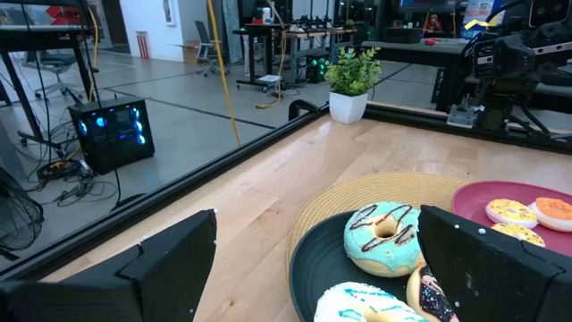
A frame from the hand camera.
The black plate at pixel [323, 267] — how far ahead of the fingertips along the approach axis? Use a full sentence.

Measured along the approach axis, the fingertips are short of the black plate at pixel [323, 267] by 13 centimetres.

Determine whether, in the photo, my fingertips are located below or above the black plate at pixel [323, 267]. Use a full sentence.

In the photo, the fingertips are above the black plate at pixel [323, 267].

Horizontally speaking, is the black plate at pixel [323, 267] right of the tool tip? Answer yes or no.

yes

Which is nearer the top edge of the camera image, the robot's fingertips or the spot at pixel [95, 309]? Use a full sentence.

The robot's fingertips are closer to the top edge than the spot at pixel [95, 309].

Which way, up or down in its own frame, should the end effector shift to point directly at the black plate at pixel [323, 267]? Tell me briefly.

Shift down.

